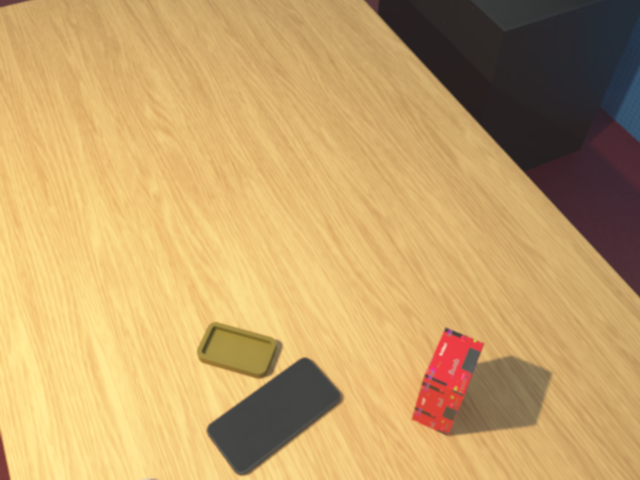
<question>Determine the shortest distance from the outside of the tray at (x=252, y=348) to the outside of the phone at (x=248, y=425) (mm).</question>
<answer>Roughly 10 millimetres.</answer>
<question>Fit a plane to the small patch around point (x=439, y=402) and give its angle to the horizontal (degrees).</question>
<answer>Roughly 90°.</answer>
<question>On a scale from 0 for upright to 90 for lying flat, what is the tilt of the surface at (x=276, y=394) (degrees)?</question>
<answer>Roughly 90°.</answer>
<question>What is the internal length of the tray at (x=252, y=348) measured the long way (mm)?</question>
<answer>Roughly 77 millimetres.</answer>
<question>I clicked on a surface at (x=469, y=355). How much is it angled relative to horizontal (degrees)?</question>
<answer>Roughly 0°.</answer>
